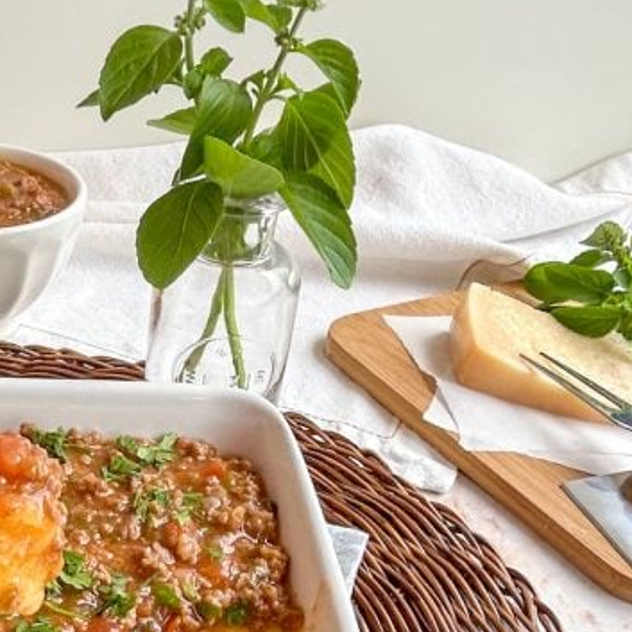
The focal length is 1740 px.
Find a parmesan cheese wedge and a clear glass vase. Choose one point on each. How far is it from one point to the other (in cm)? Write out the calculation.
Parmesan cheese wedge: at (536, 333), depth ≈ 77.8 cm
Clear glass vase: at (230, 307), depth ≈ 66.9 cm
Gap in the image plane ≈ 14.7 cm
Depth gap = 77.8 - 66.9 = 10.9 cm
Total distance = √(gap in the image plane² + depth gap²) = √(14.7² + 10.9²) = 18.3 cm
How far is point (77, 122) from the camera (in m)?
0.908
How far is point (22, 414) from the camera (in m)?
0.633
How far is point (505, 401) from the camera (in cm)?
75.1
